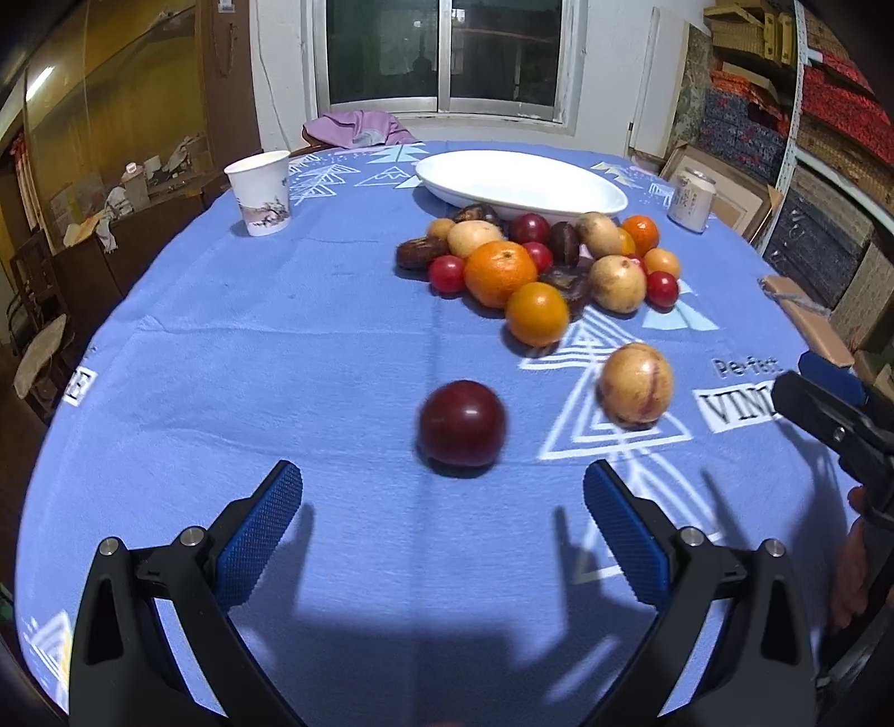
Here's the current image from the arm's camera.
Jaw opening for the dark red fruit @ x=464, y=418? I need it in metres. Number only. 0.04
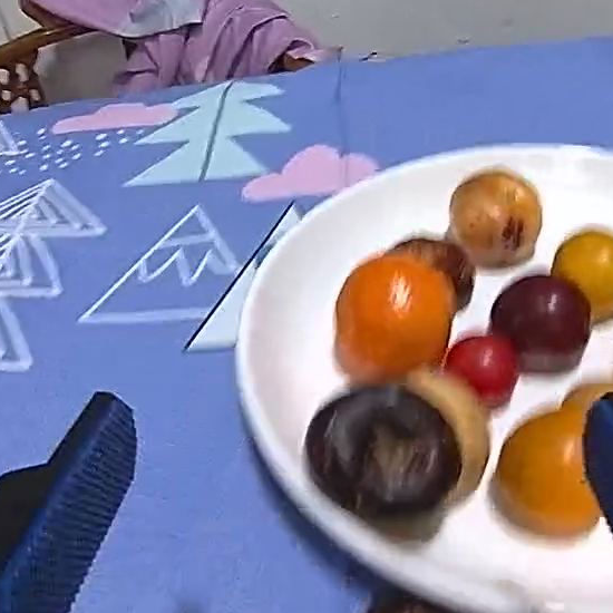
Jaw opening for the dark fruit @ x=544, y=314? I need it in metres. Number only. 0.03
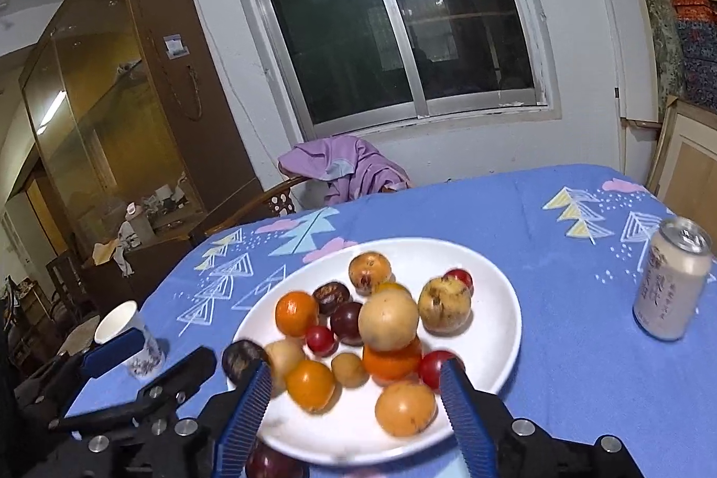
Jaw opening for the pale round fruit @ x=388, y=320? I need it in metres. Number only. 0.04
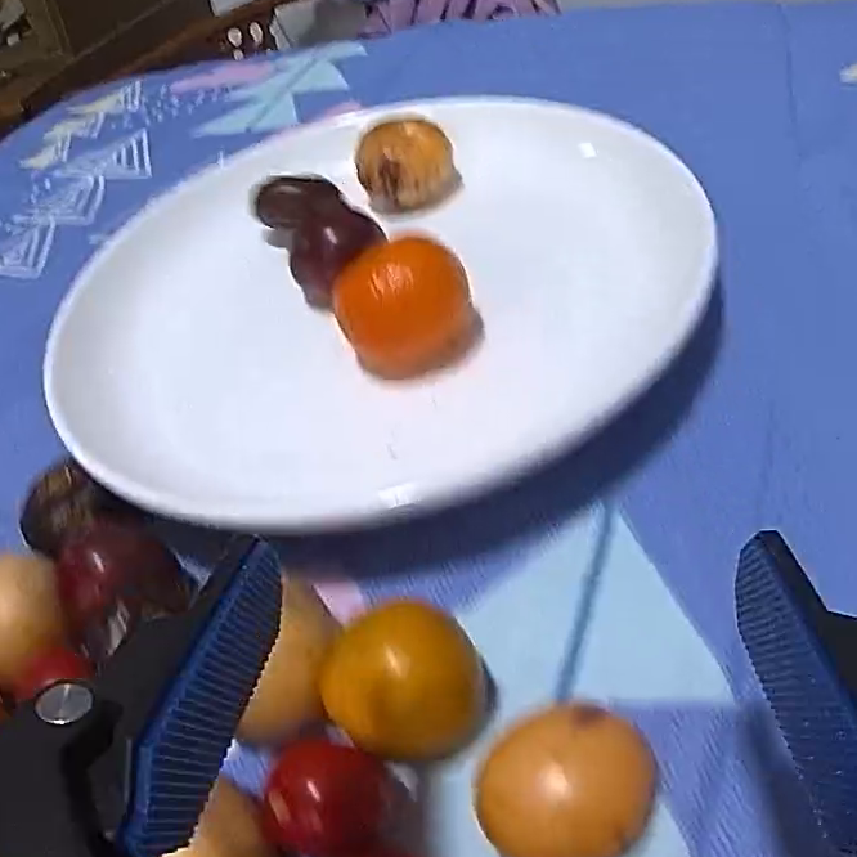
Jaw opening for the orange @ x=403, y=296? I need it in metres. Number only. 0.04
